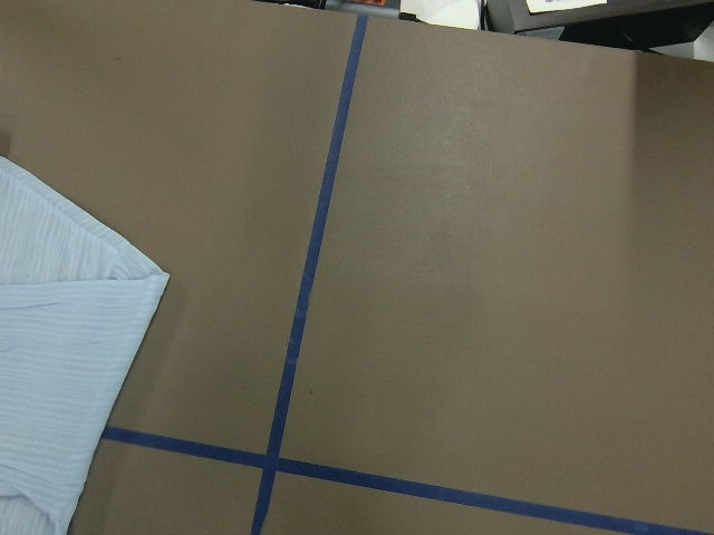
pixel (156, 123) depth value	46 cm
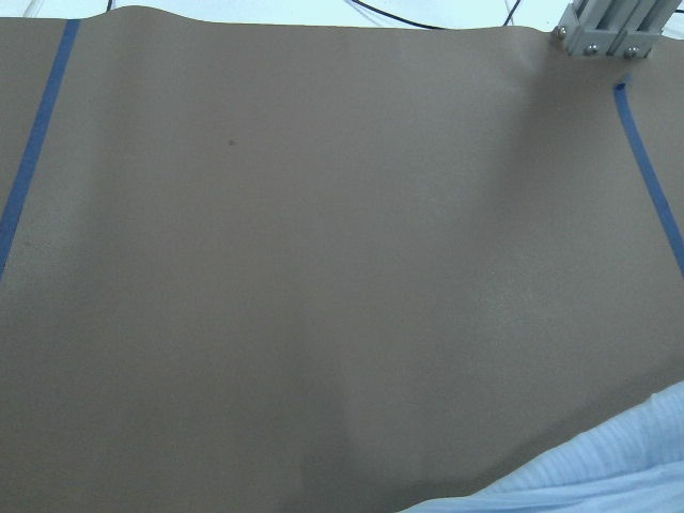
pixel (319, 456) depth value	24 cm
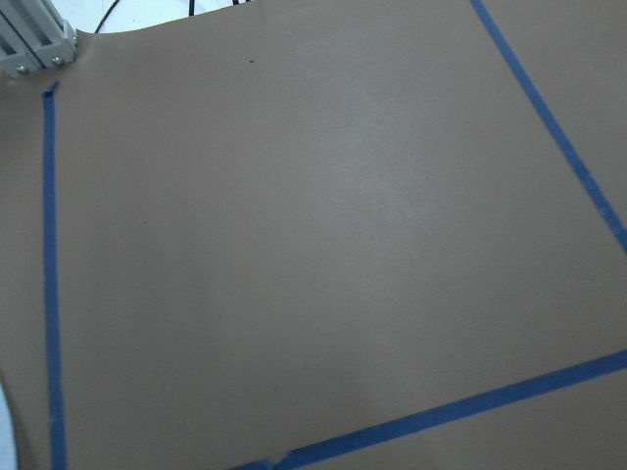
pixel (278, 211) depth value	34 cm
